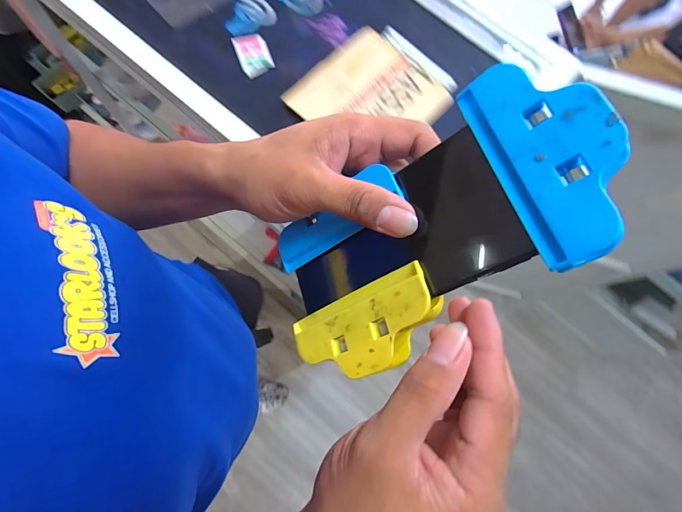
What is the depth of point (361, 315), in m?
0.20
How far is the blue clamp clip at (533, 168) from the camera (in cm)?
16.0
